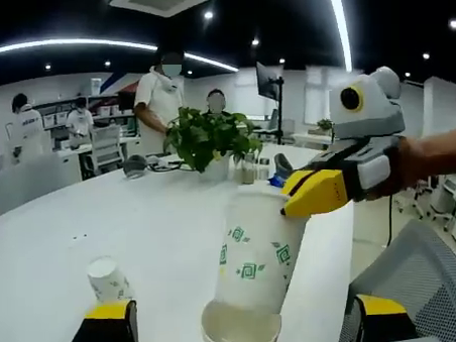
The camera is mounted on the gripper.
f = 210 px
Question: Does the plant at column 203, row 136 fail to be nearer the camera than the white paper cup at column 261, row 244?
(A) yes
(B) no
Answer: (A) yes

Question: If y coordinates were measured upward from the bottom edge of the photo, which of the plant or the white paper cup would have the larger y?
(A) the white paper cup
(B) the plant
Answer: (B) the plant

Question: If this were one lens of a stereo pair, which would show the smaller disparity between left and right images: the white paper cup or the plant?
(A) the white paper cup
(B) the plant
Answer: (B) the plant

